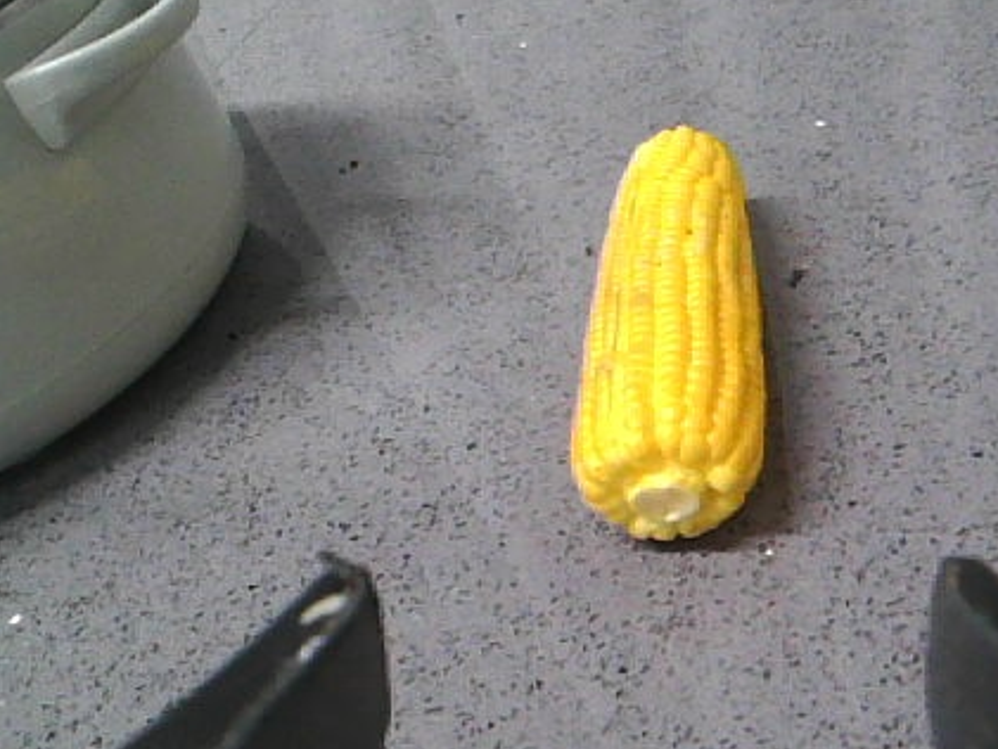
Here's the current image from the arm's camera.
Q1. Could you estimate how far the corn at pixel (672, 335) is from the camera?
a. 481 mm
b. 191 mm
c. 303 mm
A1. c.

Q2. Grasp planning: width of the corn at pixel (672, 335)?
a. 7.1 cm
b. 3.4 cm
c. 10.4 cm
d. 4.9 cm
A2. d.

